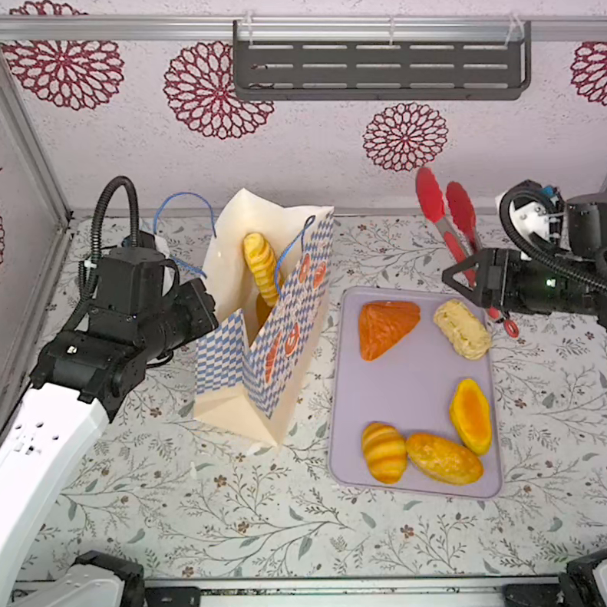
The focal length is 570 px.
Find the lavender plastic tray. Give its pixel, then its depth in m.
(423, 362), 1.001 m
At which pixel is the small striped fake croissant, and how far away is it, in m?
(384, 449), 0.872 m
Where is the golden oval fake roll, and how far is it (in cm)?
(441, 460), 84.3 cm
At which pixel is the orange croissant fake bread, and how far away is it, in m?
(381, 331), 0.998 m
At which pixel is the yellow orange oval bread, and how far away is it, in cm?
(470, 407), 91.2 cm
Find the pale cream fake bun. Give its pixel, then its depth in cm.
(471, 341), 98.2 cm
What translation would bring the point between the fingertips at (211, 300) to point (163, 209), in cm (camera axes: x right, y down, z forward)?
-6.2, -12.2, -1.6
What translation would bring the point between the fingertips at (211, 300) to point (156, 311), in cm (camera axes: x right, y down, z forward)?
-2.6, 0.0, -18.5
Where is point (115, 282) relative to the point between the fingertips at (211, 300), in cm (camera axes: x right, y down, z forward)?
-5.5, -3.0, -22.3
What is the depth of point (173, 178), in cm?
121.1
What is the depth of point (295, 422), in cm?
93.6
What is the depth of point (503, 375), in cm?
99.1
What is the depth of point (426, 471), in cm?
85.5
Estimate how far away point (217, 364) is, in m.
0.792
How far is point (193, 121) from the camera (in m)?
1.110
